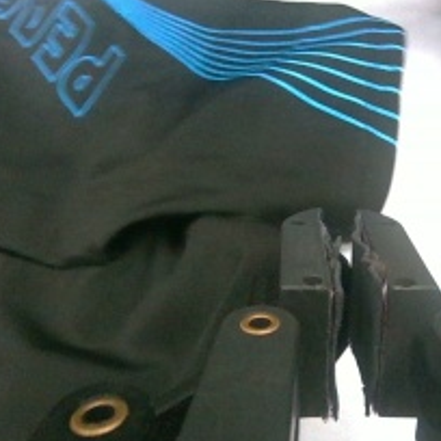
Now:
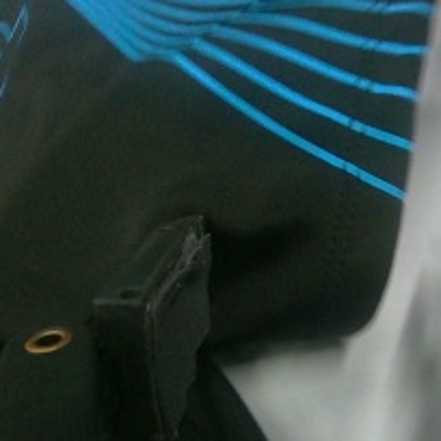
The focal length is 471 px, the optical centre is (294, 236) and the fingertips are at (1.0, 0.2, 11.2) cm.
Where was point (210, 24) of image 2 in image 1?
[274, 57]
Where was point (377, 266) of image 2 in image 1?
[385, 182]
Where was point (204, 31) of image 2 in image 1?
[271, 61]
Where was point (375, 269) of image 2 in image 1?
[384, 183]
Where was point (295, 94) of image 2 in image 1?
[336, 91]
